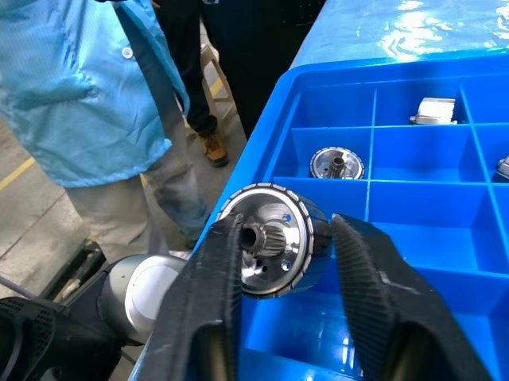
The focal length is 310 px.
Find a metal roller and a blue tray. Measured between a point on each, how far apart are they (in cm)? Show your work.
Metal roller: pixel (285, 233), depth ≈ 9.7 cm
Blue tray: pixel (426, 190), depth ≈ 16.0 cm
Gap in the image plane ≈ 8.2 cm
Depth gap = 16.0 − 9.7 = 6.3 cm
Straight-line distance = √(gap in the image plane² + depth gap²) = √(8.2² + 6.3²) = 10.3 cm
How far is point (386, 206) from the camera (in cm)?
17.3
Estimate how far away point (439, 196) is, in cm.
16.0
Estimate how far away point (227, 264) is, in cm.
7.1
